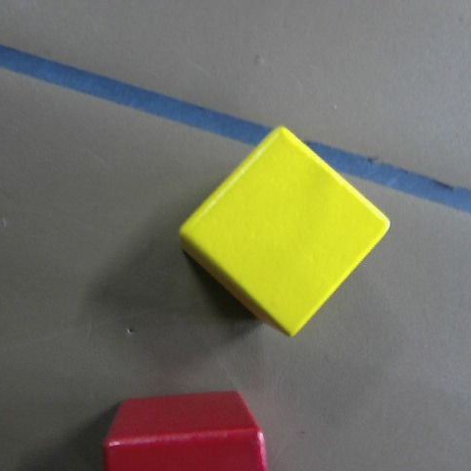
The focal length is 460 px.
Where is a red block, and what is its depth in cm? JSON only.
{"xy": [188, 432], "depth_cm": 13.7}
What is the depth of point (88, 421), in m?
0.184
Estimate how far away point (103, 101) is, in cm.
19.6
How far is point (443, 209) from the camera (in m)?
0.193
